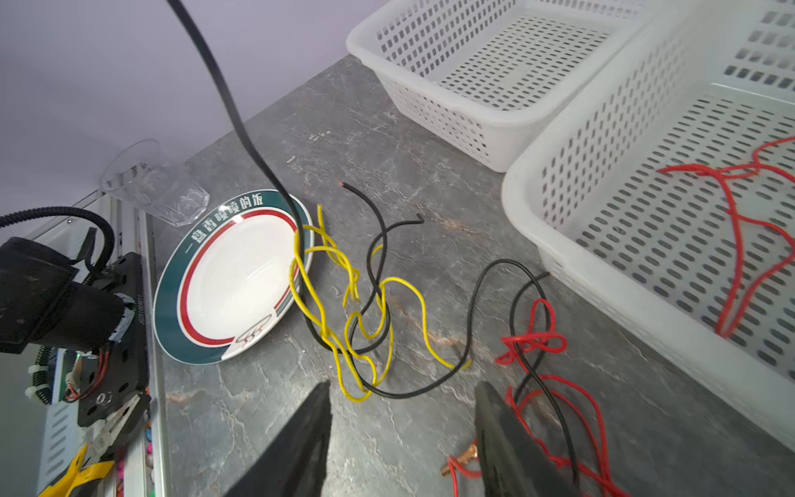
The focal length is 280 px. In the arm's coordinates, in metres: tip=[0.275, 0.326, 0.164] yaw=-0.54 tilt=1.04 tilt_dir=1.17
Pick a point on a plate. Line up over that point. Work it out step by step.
Plate: pixel (232, 276)
Spot straight below the gripper: (445, 412)
Offset right in the image ≈ -0.242 m
Offset up in the image ≈ 0.137 m
Image right, in the arm's axes = (cos(yaw), sin(yaw)) = (cos(-0.54), sin(-0.54)) = (0.858, -0.514)
Image up, in the arm's axes = (-sin(yaw), cos(yaw)) = (0.514, 0.858)
Move = offset right · image right + offset up · image up = -0.242 · (0.858, -0.514) + 0.137 · (0.514, 0.858) = (-0.137, 0.242) m
New position = tip + move = (0.275, 0.326) + (-0.137, 0.242) = (0.138, 0.568) m
Length of the move = √((-0.137)² + 0.242²) = 0.278 m
Already lined up (within 0.02 m)? 0.278 ≥ 0.02, so no
